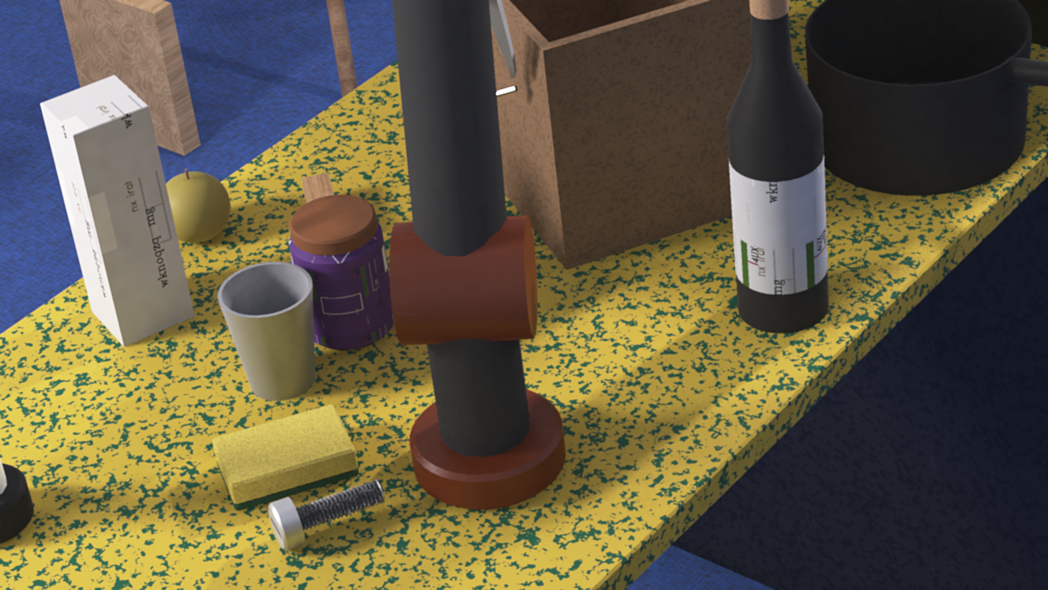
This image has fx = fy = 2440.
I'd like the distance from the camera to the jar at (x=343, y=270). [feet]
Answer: 6.6ft
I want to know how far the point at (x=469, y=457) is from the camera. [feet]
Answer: 6.1ft
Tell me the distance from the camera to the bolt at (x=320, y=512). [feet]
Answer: 6.1ft
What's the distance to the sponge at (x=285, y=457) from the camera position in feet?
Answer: 6.3ft
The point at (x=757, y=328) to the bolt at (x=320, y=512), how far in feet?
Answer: 1.4ft
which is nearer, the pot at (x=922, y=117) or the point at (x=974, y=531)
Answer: The pot at (x=922, y=117)
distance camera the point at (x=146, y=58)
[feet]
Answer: 13.0ft
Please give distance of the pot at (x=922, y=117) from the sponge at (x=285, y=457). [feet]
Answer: 2.1ft
